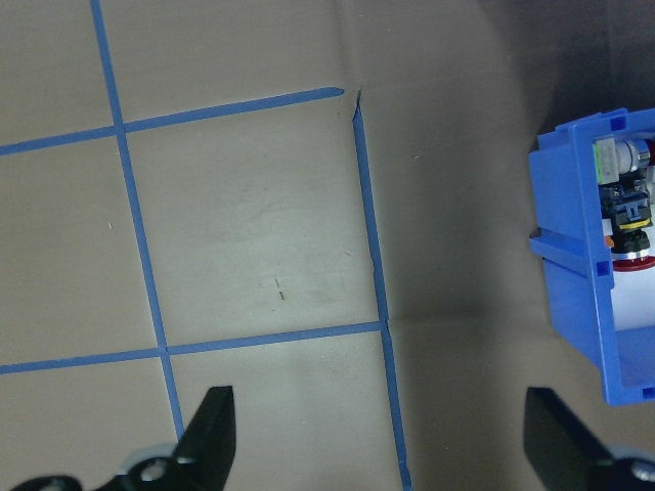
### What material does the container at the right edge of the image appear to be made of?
The container appears to be made of rigid plastic.

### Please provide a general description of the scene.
The photo looks down on a flat, brownish-grey surface marked with strips of blue tape. A blue bin holding several small components is partly visible on the right. Dark gripper fingers appear along the bottom edge.

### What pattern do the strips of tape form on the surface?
A grid of rectangular cells.

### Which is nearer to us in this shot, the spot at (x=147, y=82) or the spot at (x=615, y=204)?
The spot at (x=615, y=204)

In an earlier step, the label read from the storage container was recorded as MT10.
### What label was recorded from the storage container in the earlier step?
The recorded label was MT10.

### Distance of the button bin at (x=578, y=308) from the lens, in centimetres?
Around 38.8 centimetres

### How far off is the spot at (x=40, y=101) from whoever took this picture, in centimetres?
Around 48.8 centimetres

